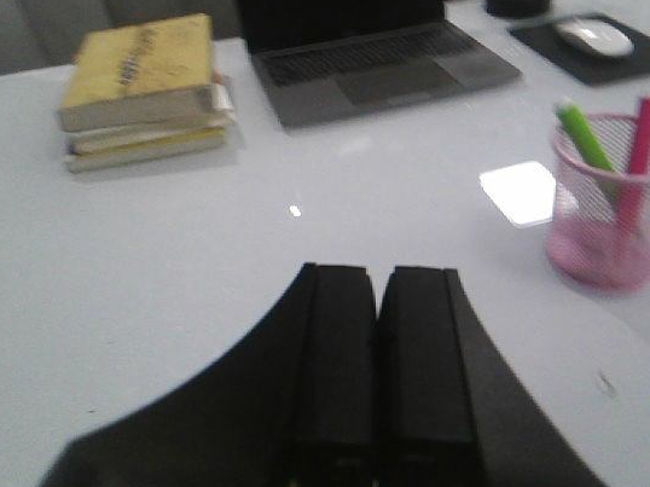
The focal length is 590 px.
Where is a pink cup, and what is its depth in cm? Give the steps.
Position in the image: (611, 214)
Opposite edges: (580, 283), (630, 116)
Size in pixels = sqrt((630 - 580)**2 + (283 - 116)**2) = 174 px
Physical size ~ 12.8 cm
Distance = focal length * physical size / size in pixels = 590 * 12.8 / 174 = 43.4 cm
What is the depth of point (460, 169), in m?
0.571
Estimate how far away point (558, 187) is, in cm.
42.2
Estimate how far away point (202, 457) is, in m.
0.063
